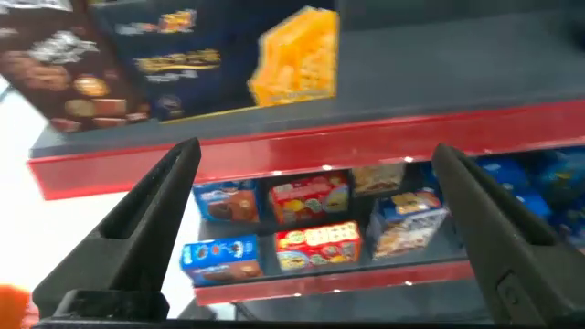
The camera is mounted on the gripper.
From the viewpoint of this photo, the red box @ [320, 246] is 528 mm away.
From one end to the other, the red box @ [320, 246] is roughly 150 mm.
